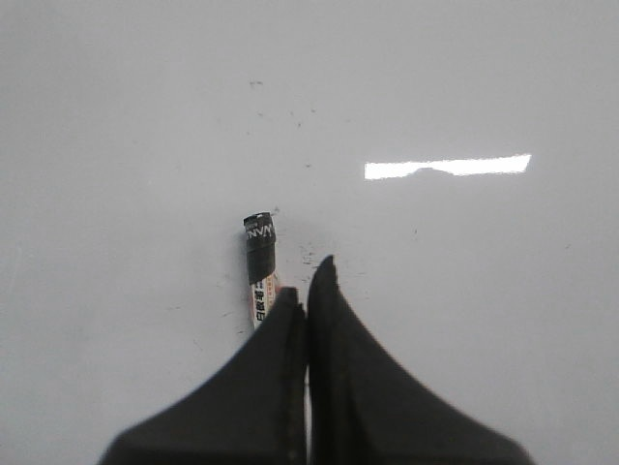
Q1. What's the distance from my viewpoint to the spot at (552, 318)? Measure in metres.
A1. 0.339

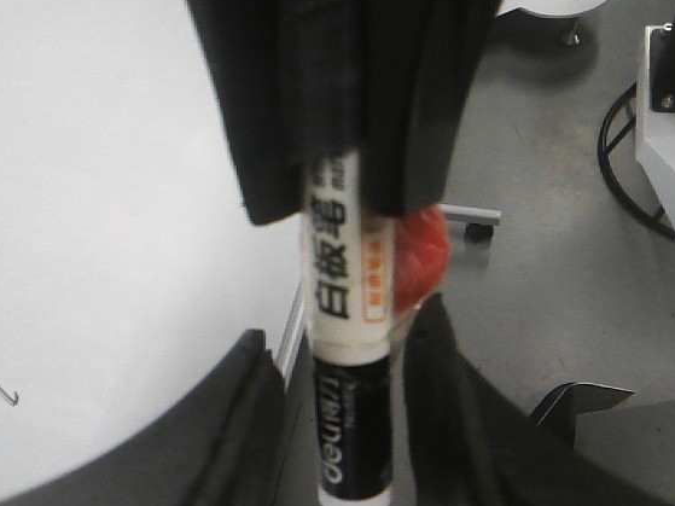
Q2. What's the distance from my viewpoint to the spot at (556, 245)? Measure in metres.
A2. 1.241

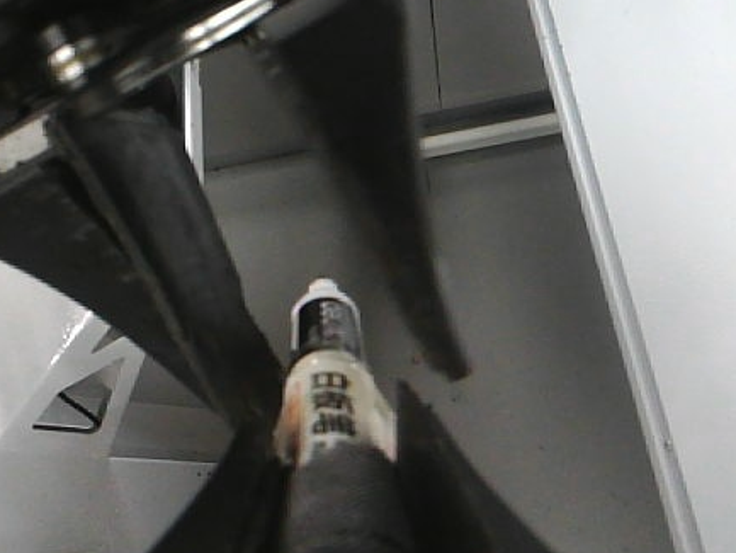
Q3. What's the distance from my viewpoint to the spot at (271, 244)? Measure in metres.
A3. 1.322

